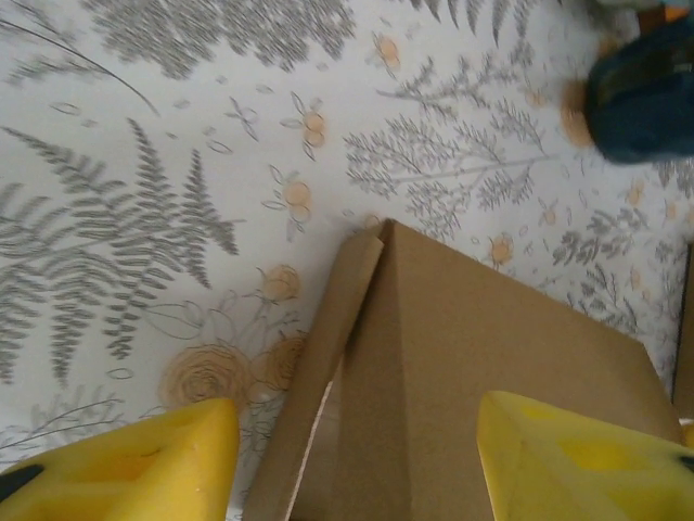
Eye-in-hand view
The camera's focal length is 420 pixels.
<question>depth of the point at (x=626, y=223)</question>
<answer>12.2 inches, roughly.</answer>
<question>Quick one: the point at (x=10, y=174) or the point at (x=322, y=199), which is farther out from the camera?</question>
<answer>The point at (x=322, y=199) is deeper.</answer>
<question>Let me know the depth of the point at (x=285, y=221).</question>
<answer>That's 8.1 inches.</answer>
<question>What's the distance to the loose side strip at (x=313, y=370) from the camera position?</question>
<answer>Looks like 7.3 inches.</answer>
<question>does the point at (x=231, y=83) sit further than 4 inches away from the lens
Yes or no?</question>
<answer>yes</answer>
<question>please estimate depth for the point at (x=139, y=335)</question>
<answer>The depth is 7.1 inches.</answer>
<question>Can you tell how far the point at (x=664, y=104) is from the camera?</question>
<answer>Approximately 9.6 inches.</answer>
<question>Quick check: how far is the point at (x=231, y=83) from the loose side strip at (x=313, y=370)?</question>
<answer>~5.3 inches</answer>
